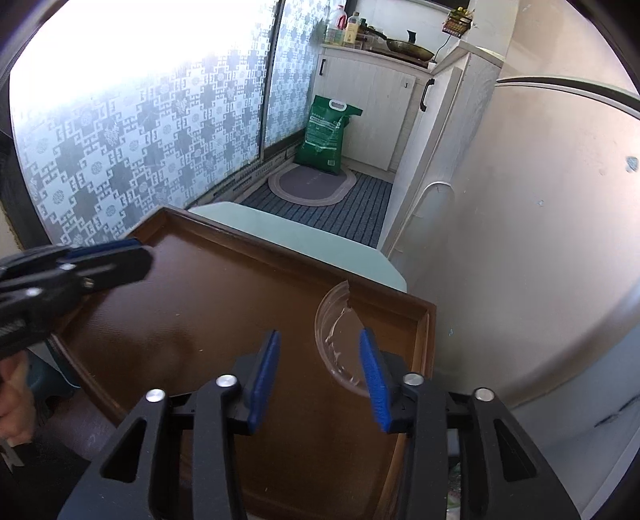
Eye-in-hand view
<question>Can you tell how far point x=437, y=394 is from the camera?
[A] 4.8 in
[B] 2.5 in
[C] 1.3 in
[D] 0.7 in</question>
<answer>[B] 2.5 in</answer>
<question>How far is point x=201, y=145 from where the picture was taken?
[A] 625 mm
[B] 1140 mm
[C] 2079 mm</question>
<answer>[A] 625 mm</answer>
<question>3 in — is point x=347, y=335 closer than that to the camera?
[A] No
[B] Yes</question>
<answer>[A] No</answer>
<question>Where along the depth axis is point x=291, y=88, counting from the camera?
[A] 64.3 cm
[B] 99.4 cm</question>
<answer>[B] 99.4 cm</answer>
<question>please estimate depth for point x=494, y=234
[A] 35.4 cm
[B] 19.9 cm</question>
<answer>[B] 19.9 cm</answer>
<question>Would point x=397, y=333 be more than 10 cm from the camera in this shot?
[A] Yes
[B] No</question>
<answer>[A] Yes</answer>
